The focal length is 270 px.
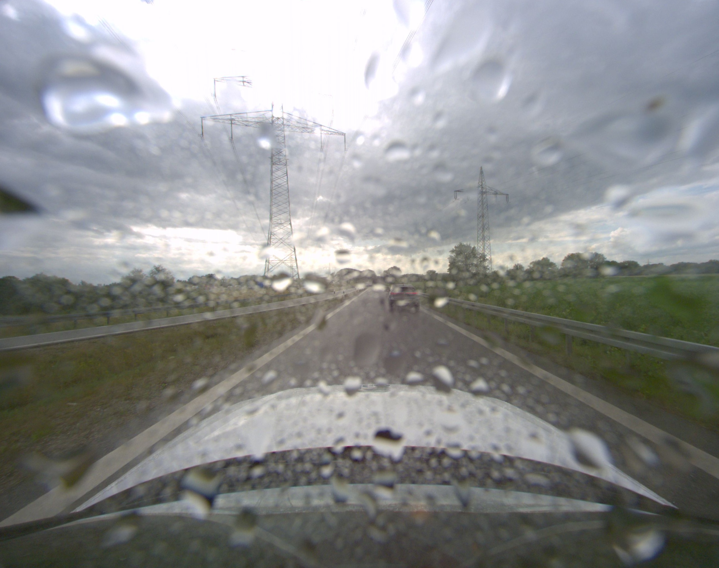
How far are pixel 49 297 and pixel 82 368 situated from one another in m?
77.5

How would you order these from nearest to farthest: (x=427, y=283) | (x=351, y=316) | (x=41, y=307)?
(x=351, y=316)
(x=427, y=283)
(x=41, y=307)

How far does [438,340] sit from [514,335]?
2244 millimetres

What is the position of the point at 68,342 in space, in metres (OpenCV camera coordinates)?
(-8.48, 1.70, 7.71)

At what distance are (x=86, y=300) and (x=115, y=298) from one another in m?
4.57

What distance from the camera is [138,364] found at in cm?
652

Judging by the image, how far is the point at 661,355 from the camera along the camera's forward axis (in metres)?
3.66

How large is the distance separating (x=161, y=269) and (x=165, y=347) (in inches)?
2871

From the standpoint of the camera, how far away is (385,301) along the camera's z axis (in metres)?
14.2

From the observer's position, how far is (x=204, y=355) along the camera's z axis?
245 inches

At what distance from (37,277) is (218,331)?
78737 millimetres

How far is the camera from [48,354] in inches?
254

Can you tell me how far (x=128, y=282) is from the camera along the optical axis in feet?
199

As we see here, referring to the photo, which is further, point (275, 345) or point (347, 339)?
point (347, 339)

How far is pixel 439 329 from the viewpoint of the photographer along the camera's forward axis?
29.0 feet

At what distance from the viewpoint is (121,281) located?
60.0m

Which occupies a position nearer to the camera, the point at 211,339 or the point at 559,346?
the point at 559,346

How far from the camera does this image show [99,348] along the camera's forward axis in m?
6.97

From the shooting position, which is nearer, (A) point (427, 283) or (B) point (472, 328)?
(B) point (472, 328)

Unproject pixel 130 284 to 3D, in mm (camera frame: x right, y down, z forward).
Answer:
(-52928, 439, 60923)

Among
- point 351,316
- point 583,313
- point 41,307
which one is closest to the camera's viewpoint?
point 583,313

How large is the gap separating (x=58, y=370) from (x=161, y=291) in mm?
70334

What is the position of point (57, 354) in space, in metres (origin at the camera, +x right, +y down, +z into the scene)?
(-7.25, 1.68, 6.34)
